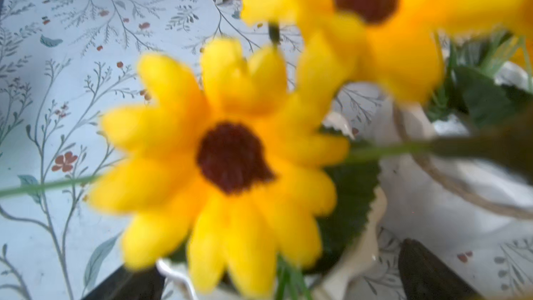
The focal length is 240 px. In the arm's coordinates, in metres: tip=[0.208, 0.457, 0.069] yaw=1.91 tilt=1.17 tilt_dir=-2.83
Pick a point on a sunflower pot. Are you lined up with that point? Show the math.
Sunflower pot: at (353, 272)
Going straight down, the gripper lands at: (282, 279)
Gap right in the image ≈ 0.019 m
Gap up in the image ≈ -0.010 m, after correcting for the viewing angle (in raw pixels, the point is above the landing spot)
Image right, in the arm's axes = (cos(yaw), sin(yaw)) = (cos(1.91), sin(1.91)) = (-0.333, 0.943)
Image up, in the arm's axes = (-sin(yaw), cos(yaw)) = (-0.943, -0.333)
Move = gap right × image right + gap up × image up = 0.019 × (-0.333, 0.943) + (-0.010) × (-0.943, -0.333) = (0.003, 0.021) m
Target = tip + move = (0.208, 0.457) + (0.003, 0.021) = (0.211, 0.478) m
Distance to move = √(0.003² + 0.021²) = 0.021 m
Lined up (within 0.02 m)? 0.021 ≥ 0.02, so no
